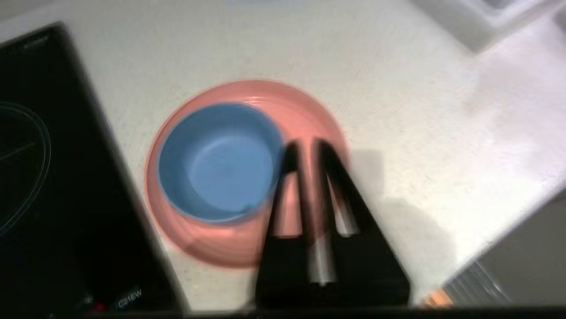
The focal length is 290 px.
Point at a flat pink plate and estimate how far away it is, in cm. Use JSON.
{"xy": [305, 115], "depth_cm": 32.7}
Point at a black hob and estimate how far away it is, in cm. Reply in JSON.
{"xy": [44, 177], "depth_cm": 30.4}
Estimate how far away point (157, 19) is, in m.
0.40
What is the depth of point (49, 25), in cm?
40.0
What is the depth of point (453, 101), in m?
0.33
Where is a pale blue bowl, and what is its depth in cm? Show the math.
Position in the image: (218, 161)
Opposite edges: (198, 220), (241, 103)
Apparent span = sqrt((241 - 198)**2 + (220 - 103)**2) = 125 px
True span ~ 12.4 cm
Depth = focal length * true span / apparent span = 290 * 12.4 / 125 = 28.8 cm
